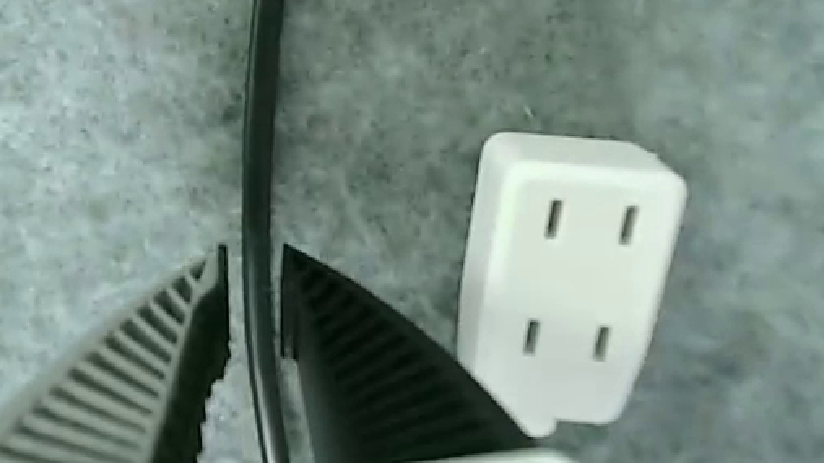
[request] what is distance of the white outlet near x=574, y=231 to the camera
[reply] 11.9 cm
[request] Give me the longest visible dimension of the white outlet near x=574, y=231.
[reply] 5.5 cm
